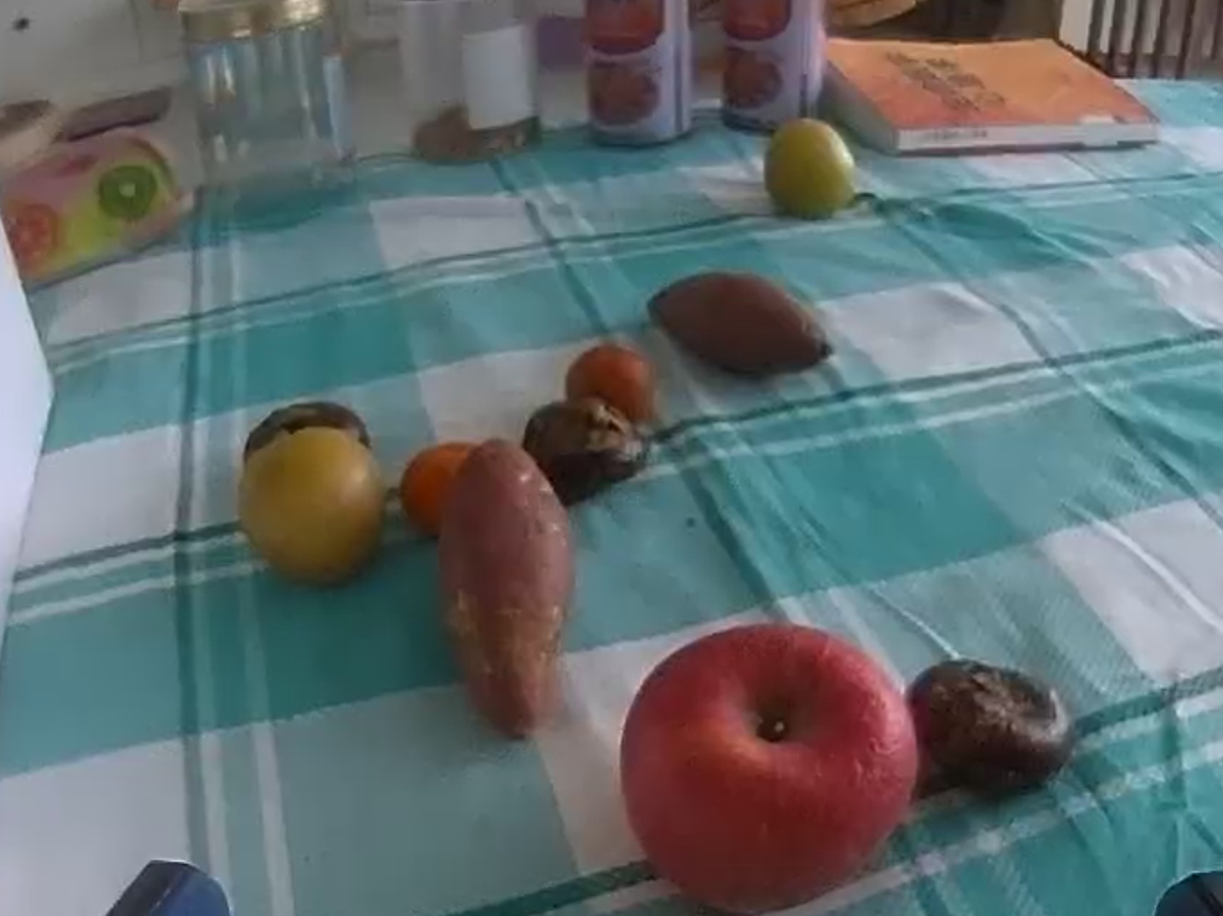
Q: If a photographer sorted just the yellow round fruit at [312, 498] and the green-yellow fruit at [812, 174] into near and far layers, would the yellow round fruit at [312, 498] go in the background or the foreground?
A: The foreground
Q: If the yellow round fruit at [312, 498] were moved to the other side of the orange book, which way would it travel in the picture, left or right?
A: Right
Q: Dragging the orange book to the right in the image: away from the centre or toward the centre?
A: Away from the centre
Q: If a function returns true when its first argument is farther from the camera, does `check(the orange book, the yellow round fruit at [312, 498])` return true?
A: Yes
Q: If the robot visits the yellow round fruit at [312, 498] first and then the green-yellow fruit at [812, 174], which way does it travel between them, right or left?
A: Right
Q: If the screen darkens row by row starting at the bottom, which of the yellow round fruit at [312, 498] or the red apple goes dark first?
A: The red apple
